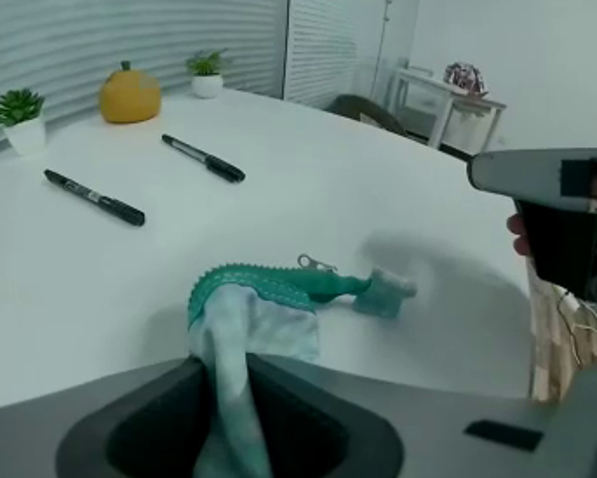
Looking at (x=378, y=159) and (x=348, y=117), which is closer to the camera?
(x=378, y=159)

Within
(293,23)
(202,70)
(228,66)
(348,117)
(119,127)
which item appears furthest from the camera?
(348,117)

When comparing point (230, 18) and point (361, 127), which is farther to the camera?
point (230, 18)

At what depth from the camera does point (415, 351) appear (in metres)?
0.15

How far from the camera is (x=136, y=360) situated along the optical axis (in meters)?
0.11

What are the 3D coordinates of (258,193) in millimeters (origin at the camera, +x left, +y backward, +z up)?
(34, -229, 40)

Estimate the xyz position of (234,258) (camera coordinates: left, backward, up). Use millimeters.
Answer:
(42, -170, -13)

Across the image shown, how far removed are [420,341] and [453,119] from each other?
9.694ft

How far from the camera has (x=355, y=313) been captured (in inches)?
6.27

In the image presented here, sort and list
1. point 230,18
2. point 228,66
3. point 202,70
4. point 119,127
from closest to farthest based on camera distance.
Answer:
point 119,127 → point 202,70 → point 230,18 → point 228,66

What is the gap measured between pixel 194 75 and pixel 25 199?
0.37m

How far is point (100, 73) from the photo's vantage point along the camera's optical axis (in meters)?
0.32

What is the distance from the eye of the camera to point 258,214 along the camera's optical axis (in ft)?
0.68

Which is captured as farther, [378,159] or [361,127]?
[361,127]

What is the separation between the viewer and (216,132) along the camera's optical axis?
0.32m

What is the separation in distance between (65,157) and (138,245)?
206mm

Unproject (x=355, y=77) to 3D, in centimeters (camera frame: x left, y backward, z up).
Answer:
(-33.5, -126.6, 82.0)

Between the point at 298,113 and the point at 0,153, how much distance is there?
0.48 meters

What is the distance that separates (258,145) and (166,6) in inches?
15.24

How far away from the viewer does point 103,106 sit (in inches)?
11.26

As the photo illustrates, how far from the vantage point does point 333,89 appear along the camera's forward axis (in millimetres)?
1101

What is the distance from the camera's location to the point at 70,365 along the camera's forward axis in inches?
3.65

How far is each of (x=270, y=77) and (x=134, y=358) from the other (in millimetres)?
827
